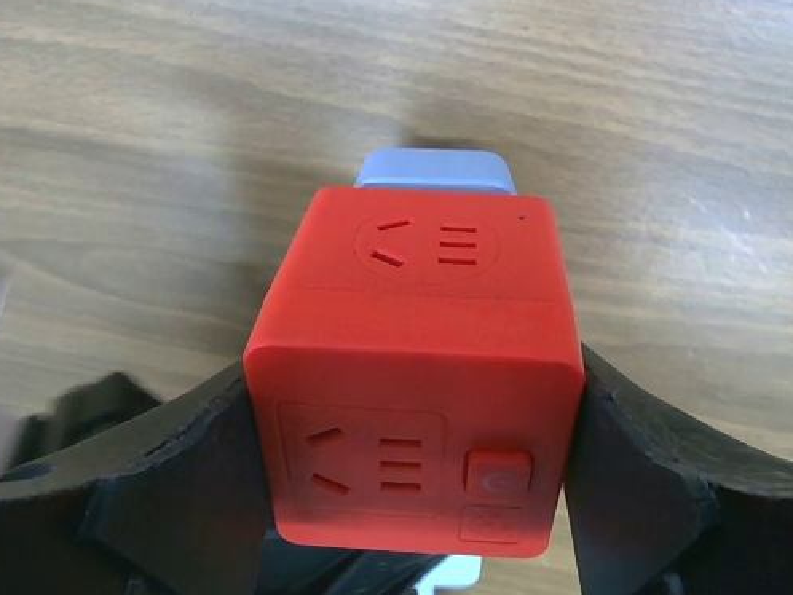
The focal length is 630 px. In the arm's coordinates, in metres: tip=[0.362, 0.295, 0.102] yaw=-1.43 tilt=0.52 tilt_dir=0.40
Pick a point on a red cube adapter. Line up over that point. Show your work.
Red cube adapter: at (414, 358)
Spot straight below the gripper: (421, 352)
Gap right in the image ≈ 0.006 m
Gap up in the image ≈ 0.021 m
Image right, in the arm's axes = (cos(yaw), sin(yaw)) = (cos(-1.43), sin(-1.43)) = (0.140, -0.990)
Image up, in the arm's axes = (-sin(yaw), cos(yaw)) = (0.990, 0.140)
Move = gap right · image right + gap up · image up = 0.006 · (0.140, -0.990) + 0.021 · (0.990, 0.140) = (0.022, -0.003) m
New position = tip + move = (0.362, 0.295) + (0.022, -0.003) = (0.384, 0.292) m
Length of the move = √(0.022² + (-0.003)²) = 0.022 m
Lined up before moving (within 0.02 m)? 0.022 ≥ 0.02, so no
